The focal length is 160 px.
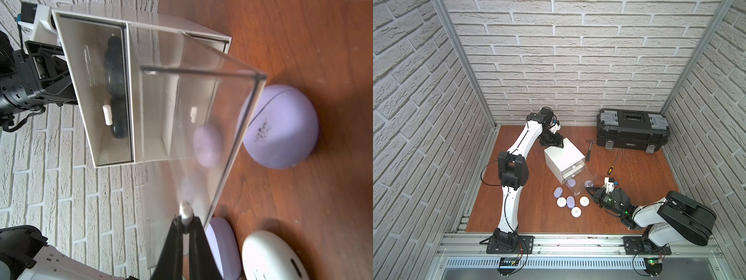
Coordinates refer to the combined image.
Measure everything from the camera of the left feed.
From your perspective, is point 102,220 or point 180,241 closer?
point 180,241

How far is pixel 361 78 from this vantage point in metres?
0.065

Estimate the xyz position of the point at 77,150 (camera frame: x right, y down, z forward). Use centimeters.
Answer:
(-44.8, 3.8, 65.1)

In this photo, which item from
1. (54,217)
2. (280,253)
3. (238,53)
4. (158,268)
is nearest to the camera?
(158,268)

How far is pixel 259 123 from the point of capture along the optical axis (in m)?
0.094

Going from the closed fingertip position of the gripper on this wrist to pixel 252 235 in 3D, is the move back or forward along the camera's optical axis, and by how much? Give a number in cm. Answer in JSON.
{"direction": "forward", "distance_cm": 2.0}

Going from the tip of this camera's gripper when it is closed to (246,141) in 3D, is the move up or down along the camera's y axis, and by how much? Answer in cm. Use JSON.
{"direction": "up", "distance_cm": 4.8}

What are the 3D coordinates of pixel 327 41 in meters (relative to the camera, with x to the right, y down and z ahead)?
(0.069, -0.045, 0.076)

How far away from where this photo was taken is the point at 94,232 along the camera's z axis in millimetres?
609

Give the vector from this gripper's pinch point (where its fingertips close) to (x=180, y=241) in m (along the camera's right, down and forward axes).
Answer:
(-0.004, -0.005, -0.022)

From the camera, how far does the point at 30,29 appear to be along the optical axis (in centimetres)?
24.8

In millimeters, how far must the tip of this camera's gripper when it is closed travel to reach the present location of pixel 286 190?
67

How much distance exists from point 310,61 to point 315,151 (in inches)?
1.77

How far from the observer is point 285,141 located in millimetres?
80

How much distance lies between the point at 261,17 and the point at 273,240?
14.3 cm

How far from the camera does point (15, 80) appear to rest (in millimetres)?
227

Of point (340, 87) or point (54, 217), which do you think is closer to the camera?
point (340, 87)

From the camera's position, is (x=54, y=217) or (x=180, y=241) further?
(x=54, y=217)

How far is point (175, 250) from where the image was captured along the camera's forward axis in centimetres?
7.0

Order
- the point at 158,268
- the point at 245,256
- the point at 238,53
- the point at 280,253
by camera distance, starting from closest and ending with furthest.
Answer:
the point at 158,268
the point at 280,253
the point at 245,256
the point at 238,53

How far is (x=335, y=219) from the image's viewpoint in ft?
0.256

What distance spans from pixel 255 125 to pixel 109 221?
27.87 inches

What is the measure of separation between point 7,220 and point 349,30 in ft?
2.946

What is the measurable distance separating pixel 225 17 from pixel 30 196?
0.805 meters

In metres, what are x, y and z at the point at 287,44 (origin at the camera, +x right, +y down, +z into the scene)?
(0.062, -0.055, 0.095)

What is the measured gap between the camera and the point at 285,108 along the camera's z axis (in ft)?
0.261

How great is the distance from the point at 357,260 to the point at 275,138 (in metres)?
0.061
